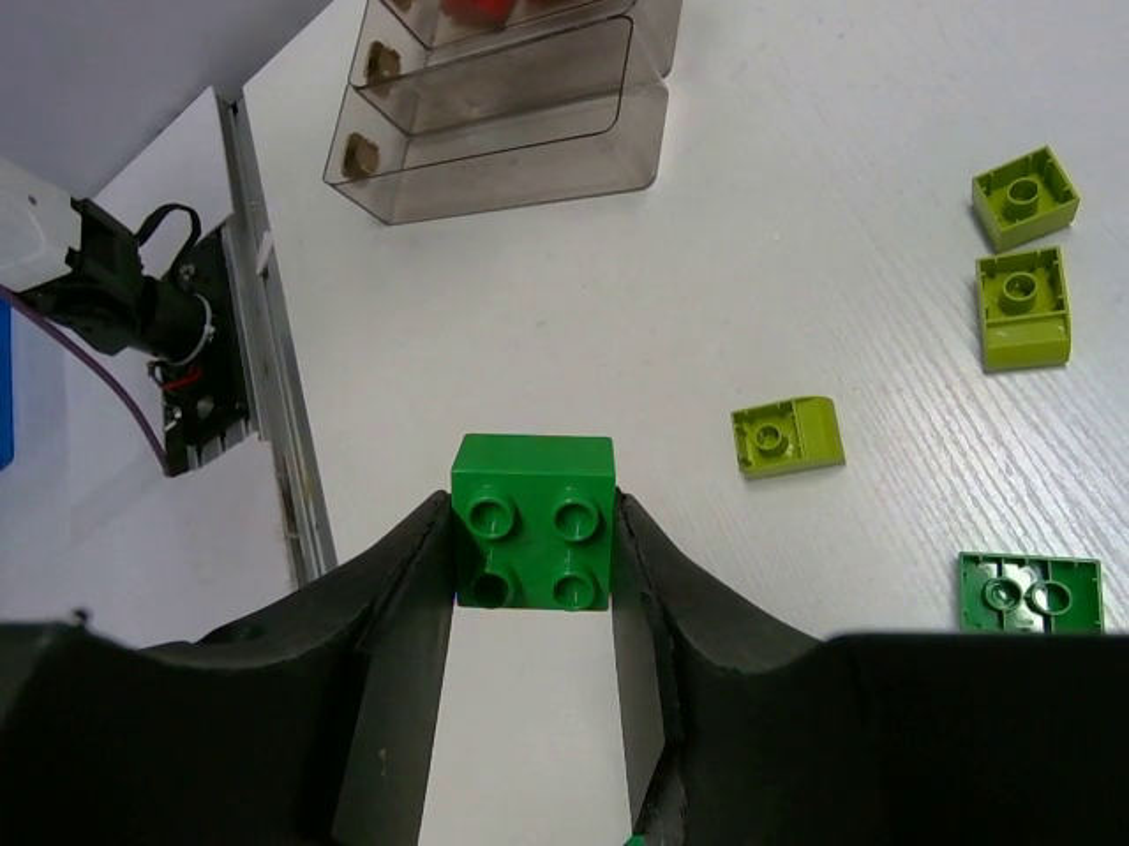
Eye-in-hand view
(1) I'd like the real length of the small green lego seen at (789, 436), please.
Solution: about 0.048 metres
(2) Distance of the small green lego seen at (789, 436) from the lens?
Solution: about 0.337 metres
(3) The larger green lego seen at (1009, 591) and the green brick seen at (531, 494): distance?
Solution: about 0.244 metres
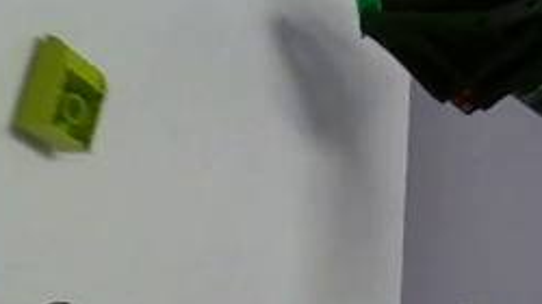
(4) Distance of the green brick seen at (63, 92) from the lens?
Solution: about 0.398 metres
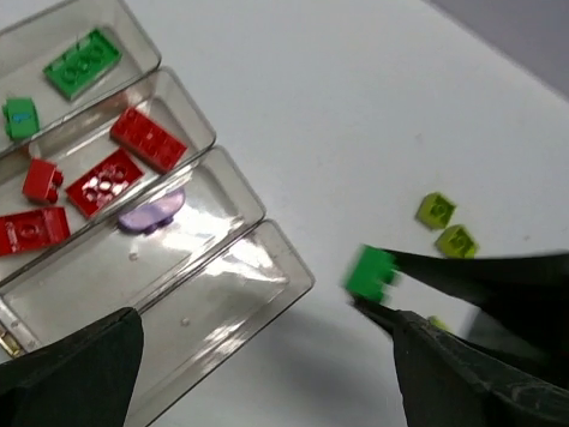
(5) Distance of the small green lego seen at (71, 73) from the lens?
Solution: about 0.419 metres
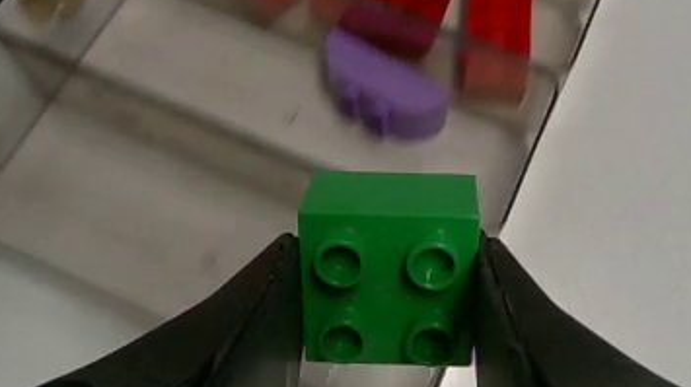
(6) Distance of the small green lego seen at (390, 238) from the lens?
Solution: about 0.129 metres
